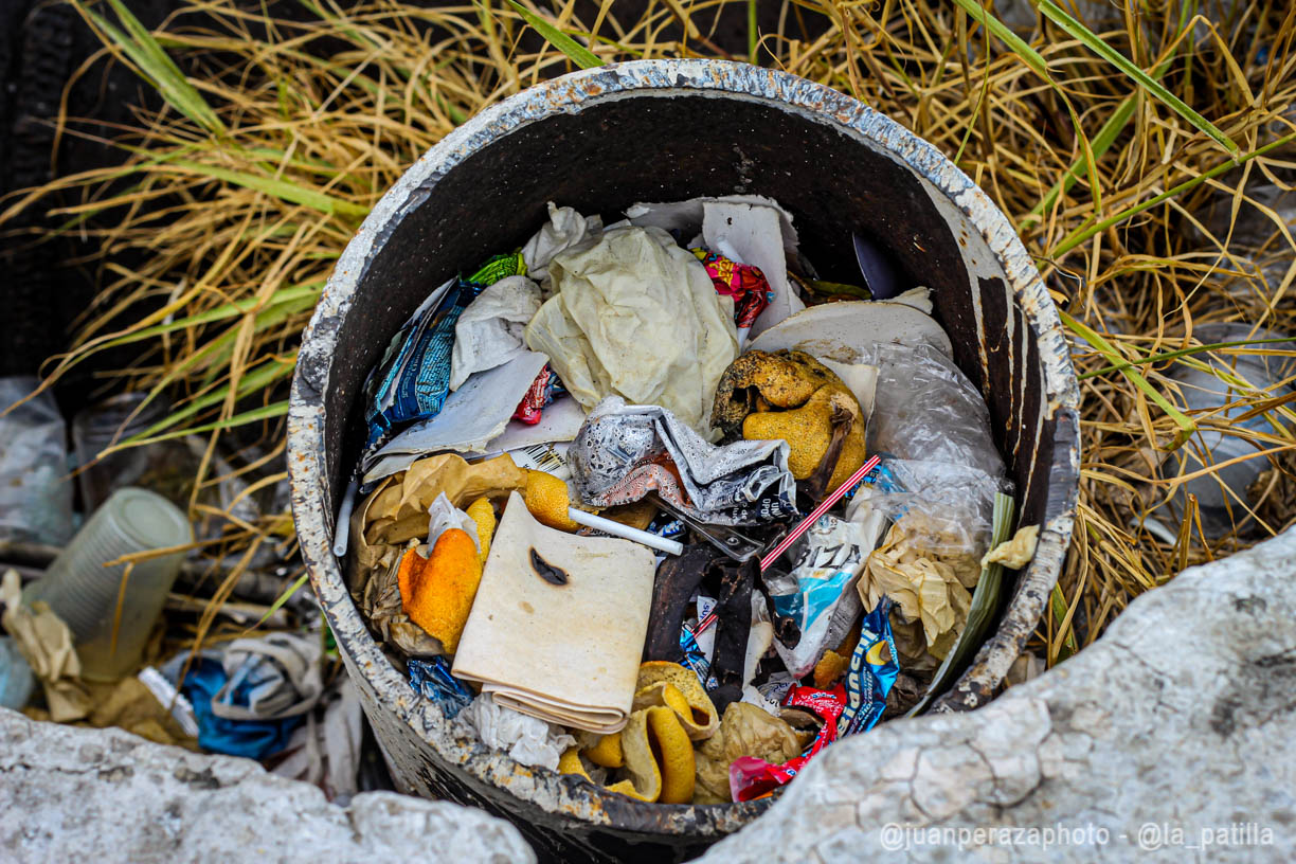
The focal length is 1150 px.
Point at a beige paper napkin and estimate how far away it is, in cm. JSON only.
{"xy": [559, 622], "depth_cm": 61.2}
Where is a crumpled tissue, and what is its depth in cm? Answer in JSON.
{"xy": [679, 467], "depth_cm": 67.3}
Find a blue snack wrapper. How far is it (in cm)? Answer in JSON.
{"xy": [426, 354], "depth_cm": 69.1}
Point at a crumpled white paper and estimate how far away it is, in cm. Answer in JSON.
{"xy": [637, 324], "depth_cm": 71.3}
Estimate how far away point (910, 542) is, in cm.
63.1
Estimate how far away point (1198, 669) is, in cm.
45.5
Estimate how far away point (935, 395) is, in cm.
68.5
